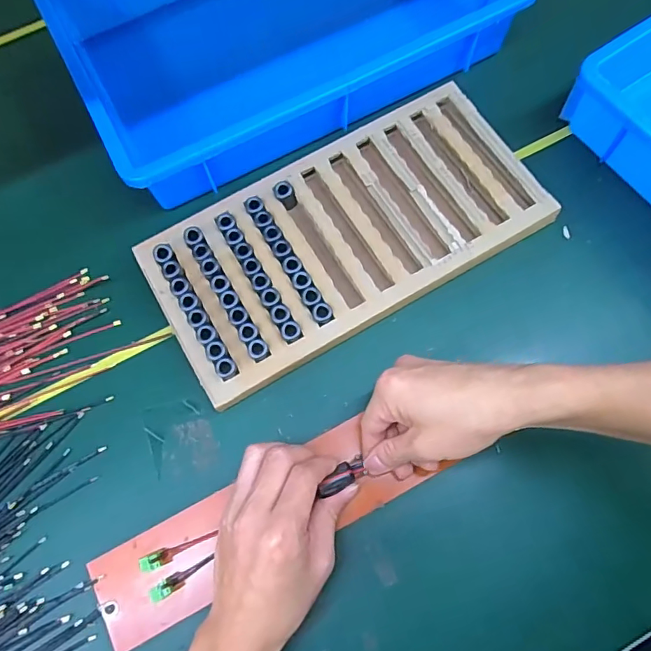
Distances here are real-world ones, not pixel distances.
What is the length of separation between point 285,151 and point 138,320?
22.6 centimetres

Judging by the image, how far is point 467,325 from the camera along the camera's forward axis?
444 mm

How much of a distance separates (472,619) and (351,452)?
0.522ft

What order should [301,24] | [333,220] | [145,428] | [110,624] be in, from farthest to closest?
1. [301,24]
2. [333,220]
3. [145,428]
4. [110,624]

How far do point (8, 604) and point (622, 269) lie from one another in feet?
1.951

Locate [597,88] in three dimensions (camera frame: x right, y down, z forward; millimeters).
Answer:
(237, -206, 423)

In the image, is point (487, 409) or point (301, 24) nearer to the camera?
point (487, 409)

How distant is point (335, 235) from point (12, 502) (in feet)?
1.169

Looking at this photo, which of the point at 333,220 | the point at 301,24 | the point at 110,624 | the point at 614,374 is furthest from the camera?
the point at 301,24

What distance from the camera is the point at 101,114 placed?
0.434 meters

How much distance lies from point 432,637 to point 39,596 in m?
0.310

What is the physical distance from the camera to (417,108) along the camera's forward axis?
0.485m

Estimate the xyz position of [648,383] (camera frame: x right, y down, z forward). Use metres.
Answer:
(0.196, 0.035, 0.294)

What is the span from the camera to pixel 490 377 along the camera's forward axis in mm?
318

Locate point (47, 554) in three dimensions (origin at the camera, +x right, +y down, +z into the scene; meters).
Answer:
(-0.225, 0.185, 0.392)

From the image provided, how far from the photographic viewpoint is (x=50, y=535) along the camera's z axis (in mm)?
399

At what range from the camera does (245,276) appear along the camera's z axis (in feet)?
1.427

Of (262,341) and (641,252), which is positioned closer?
(262,341)

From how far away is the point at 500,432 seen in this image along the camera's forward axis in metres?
0.314

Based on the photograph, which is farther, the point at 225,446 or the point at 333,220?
the point at 333,220

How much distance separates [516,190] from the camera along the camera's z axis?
462 millimetres

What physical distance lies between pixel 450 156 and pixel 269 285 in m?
0.223

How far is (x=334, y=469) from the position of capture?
1.241 ft
